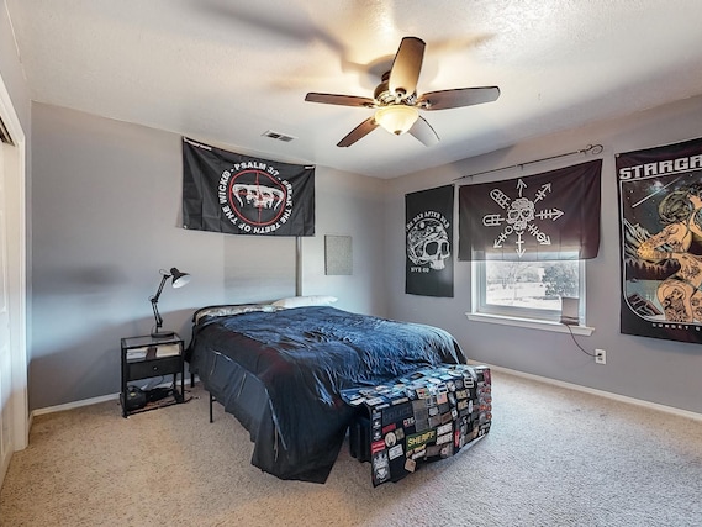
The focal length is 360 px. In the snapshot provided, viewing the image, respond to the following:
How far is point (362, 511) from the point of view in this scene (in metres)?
1.70

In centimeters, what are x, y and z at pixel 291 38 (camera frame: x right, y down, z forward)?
(-33, -126, 201)

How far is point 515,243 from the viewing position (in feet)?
12.2

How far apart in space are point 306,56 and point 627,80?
7.20ft

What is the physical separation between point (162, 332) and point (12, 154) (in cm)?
164

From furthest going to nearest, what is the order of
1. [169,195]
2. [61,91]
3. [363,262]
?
[363,262], [169,195], [61,91]

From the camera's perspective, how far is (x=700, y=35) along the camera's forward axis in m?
1.99

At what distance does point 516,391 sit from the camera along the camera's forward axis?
10.7 feet

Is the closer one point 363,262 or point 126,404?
point 126,404

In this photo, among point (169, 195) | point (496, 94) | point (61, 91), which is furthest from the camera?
point (169, 195)

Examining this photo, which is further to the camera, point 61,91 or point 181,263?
point 181,263

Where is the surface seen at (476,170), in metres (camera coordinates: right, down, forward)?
(1.44, -1.06, 4.11)

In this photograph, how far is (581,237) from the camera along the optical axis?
10.7 feet

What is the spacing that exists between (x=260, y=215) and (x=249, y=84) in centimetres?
163

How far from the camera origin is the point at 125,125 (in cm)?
315

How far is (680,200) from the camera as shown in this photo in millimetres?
2729

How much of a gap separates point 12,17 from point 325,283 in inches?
135

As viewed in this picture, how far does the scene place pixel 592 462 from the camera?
2.12m

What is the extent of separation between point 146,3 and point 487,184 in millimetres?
3388

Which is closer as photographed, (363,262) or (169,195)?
(169,195)

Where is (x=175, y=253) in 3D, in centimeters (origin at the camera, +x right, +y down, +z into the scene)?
(-169, -9, 342)

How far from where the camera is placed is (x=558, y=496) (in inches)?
71.1

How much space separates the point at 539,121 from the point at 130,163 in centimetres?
367
